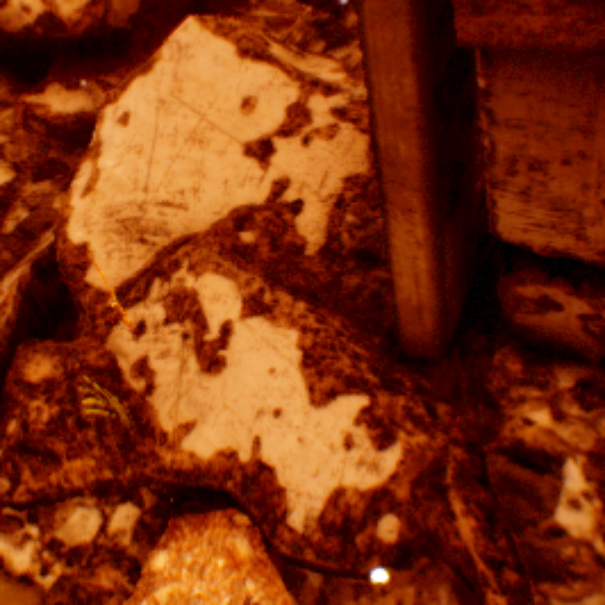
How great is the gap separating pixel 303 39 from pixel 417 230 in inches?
114

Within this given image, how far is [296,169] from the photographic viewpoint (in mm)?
3683

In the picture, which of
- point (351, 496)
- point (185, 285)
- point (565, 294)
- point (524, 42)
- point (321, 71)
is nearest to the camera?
point (524, 42)

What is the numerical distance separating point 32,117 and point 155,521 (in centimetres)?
327

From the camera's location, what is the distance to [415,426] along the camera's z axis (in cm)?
283

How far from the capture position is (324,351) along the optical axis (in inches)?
121

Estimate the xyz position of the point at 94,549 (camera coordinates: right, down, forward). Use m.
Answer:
(-0.88, 1.00, 3.04)

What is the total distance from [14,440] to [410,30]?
2428mm

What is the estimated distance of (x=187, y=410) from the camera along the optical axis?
10.6 feet

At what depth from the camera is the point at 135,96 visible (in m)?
4.16

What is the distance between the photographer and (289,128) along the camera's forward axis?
3.80 metres

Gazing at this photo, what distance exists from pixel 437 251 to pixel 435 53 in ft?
2.46

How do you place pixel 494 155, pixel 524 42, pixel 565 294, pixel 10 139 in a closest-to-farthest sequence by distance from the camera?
1. pixel 524 42
2. pixel 494 155
3. pixel 565 294
4. pixel 10 139

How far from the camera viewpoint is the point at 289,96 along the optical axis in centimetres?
388

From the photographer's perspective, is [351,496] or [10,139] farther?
[10,139]

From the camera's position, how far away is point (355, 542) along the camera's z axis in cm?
280

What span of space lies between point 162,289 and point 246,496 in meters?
1.06

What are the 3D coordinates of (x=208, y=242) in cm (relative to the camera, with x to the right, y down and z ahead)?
(-48, -31, 356)

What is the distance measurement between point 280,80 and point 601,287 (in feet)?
6.97

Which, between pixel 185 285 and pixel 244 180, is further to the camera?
pixel 244 180

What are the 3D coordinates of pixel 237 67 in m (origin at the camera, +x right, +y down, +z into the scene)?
(-0.38, -1.36, 4.05)

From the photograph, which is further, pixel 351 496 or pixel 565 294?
pixel 351 496

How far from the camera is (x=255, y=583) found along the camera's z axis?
118 inches
